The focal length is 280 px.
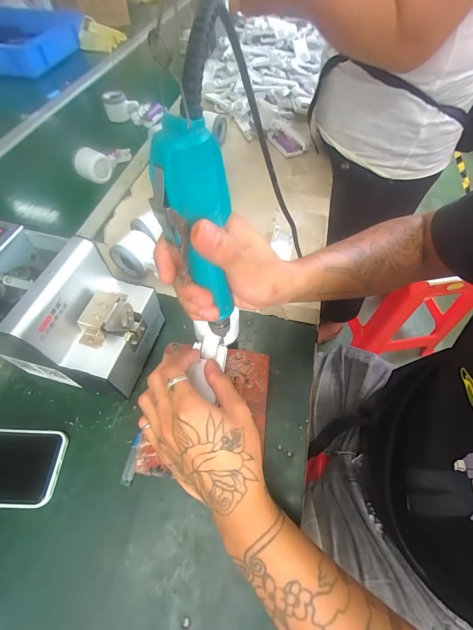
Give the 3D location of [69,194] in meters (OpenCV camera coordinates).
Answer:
(-0.928, -0.670, 1.556)

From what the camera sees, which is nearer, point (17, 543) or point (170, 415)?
point (170, 415)

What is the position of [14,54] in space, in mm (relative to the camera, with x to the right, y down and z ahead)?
(-690, -813, 872)

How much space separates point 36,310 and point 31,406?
165 mm

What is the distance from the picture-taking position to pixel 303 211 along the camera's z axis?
0.544 m

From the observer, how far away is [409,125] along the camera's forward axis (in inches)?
19.70

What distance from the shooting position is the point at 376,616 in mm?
207

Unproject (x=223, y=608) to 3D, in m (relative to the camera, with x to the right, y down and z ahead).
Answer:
(-0.012, 0.271, 0.258)

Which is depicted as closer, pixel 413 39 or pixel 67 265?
pixel 67 265

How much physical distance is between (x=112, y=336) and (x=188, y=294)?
14.1 cm

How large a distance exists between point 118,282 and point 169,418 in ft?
0.641

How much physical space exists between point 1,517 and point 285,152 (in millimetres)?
766

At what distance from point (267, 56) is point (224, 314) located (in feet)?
3.119

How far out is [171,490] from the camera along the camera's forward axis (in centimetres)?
30.4

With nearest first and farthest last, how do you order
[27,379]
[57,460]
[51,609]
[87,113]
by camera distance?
[51,609] < [57,460] < [27,379] < [87,113]

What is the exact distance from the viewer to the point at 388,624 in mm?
204

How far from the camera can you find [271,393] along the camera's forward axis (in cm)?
36.1

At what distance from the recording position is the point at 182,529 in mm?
288

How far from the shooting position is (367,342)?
1.018m

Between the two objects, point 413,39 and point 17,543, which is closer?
point 17,543

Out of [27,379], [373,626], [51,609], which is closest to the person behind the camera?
[373,626]

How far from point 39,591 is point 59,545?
34 mm

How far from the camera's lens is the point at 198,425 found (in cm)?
23.2
